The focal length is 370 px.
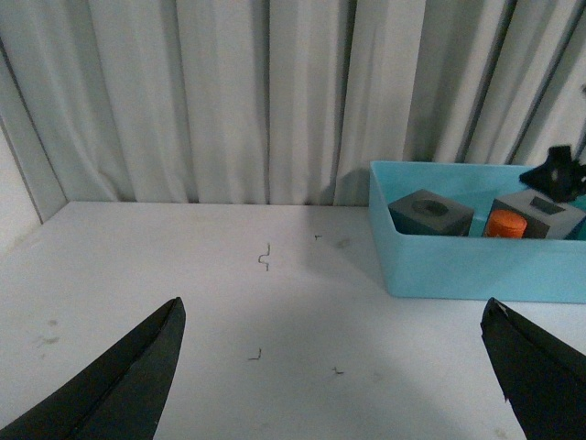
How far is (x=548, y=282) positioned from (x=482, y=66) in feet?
1.079

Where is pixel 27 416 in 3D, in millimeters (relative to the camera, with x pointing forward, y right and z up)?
(61, -45, -32)

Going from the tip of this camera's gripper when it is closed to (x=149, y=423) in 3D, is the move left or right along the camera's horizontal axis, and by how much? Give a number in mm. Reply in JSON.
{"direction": "left", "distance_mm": 41}

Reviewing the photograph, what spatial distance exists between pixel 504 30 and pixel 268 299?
51.6 centimetres

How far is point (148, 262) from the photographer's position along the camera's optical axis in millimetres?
541

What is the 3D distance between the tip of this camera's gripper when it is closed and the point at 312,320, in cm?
36.0

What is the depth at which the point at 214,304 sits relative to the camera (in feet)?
1.544

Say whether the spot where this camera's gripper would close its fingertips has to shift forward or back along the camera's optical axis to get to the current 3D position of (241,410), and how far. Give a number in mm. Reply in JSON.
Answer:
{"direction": "forward", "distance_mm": 246}

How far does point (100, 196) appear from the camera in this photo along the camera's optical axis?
67.8 centimetres

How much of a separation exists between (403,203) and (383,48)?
0.223 metres

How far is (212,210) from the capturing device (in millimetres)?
674

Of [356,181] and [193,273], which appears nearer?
[193,273]

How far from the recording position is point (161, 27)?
1.703ft

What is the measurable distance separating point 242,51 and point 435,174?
1.208ft

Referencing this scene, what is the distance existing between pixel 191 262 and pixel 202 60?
29.7cm

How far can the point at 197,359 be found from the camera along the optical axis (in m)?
0.397

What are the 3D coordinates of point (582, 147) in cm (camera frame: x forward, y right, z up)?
(61.2, 49.0, 13.3)

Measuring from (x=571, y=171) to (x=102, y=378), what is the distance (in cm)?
54.2

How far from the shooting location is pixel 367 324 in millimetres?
443

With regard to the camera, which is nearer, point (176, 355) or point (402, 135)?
point (176, 355)

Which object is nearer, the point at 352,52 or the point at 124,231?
the point at 352,52

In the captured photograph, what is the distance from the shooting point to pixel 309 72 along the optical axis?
0.550 meters

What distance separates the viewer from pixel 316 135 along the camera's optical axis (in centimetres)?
60.9

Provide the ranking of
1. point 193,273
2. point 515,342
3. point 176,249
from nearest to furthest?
1. point 515,342
2. point 193,273
3. point 176,249

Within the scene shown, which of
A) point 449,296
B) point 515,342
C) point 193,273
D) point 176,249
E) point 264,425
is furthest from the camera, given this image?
point 176,249

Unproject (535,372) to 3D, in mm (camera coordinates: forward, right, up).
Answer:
(80, 54, -33)

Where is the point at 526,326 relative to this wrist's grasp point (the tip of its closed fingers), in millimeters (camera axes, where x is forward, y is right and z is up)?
(-16, 46, -3)
